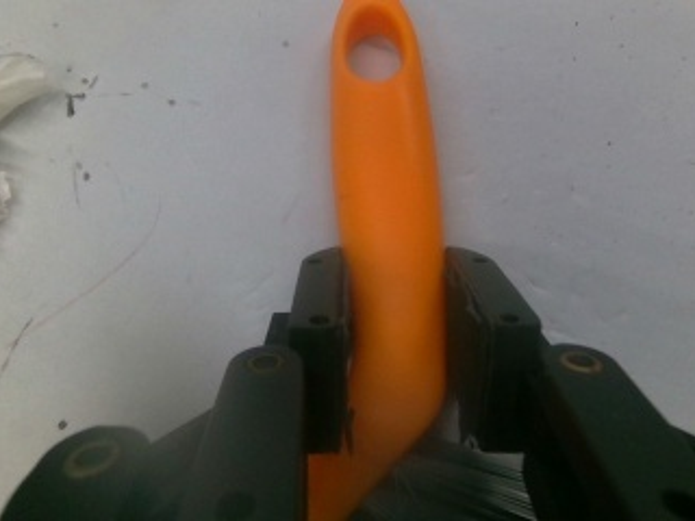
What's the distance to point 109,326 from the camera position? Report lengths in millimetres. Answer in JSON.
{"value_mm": 114}
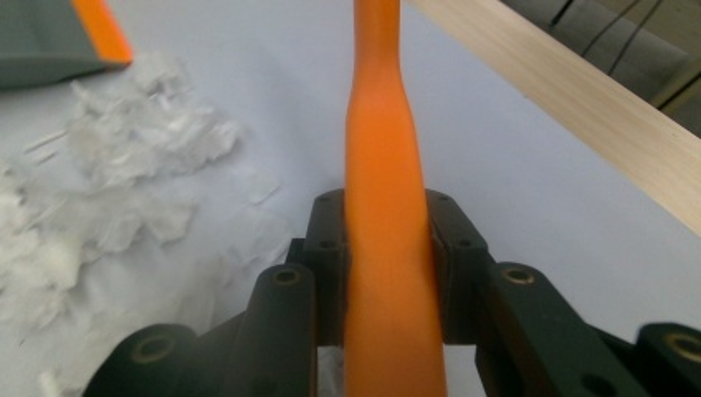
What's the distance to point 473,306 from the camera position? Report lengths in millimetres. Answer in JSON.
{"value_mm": 76}
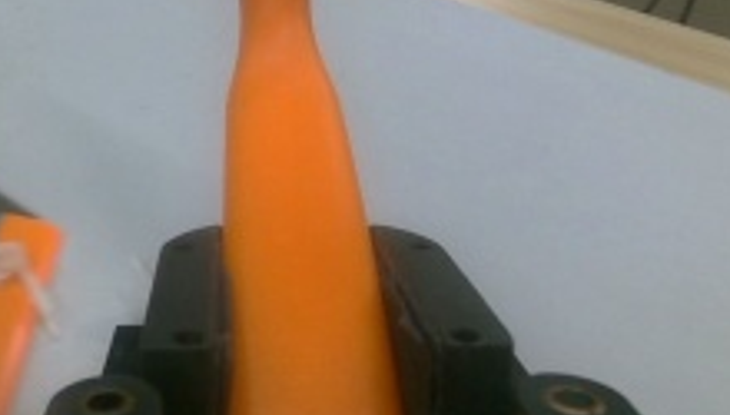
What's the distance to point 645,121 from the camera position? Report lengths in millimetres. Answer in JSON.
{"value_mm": 282}
